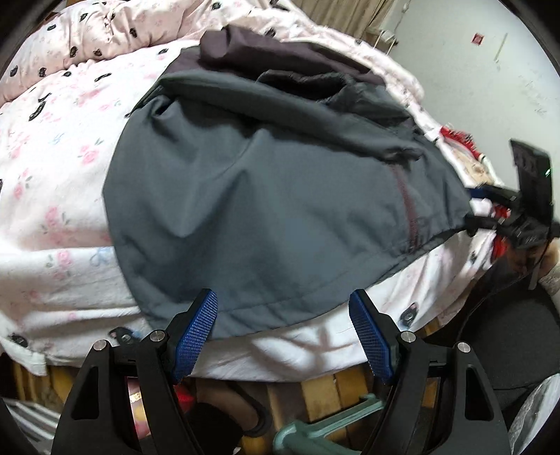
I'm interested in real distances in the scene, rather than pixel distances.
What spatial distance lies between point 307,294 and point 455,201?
21.1cm

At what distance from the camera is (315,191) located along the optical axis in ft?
0.407

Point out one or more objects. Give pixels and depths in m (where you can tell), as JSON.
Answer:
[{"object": "grey garment", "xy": [265, 195], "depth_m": 0.109}, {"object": "green hanger", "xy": [314, 431]}, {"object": "dark purple garment", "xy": [279, 51], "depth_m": 0.133}]

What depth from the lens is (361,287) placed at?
0.465ft

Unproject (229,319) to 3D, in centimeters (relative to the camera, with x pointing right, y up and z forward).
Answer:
(-2.9, -5.2, 11.1)

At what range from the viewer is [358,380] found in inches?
19.08

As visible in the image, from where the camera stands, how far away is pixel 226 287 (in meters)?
0.109

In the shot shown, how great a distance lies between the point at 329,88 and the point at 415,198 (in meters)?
0.114

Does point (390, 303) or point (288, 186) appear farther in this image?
point (390, 303)

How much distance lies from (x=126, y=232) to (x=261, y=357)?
118mm

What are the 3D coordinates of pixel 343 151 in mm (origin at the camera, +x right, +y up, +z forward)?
(42, 52, 135)

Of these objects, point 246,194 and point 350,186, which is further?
point 350,186

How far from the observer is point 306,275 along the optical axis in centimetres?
12.2

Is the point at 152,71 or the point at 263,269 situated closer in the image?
the point at 263,269

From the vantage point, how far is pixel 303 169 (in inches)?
4.84

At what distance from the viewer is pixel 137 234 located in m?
0.087

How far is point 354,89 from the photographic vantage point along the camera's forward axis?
0.119 meters

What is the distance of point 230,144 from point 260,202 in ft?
0.129
